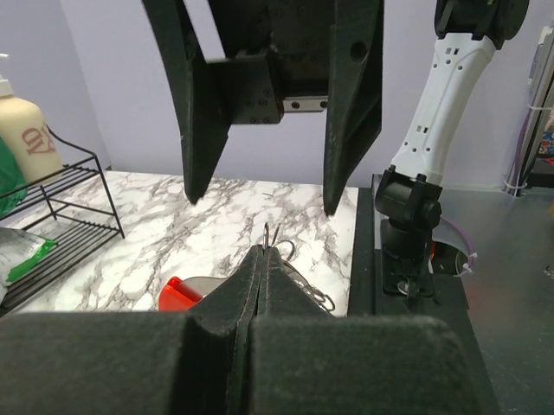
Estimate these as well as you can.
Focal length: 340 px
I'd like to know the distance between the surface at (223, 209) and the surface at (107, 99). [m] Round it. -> about 0.47 m
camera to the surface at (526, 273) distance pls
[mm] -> about 513 mm
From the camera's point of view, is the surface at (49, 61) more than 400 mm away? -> yep
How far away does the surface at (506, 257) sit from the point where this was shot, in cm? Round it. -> about 55 cm
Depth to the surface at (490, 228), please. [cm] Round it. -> about 62 cm
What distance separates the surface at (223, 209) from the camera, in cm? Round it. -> about 72 cm
